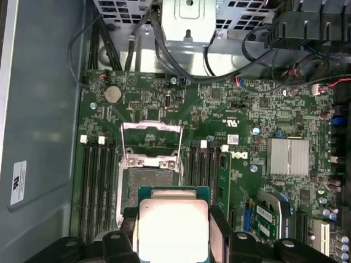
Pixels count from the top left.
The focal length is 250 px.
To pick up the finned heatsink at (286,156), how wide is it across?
4.6 cm
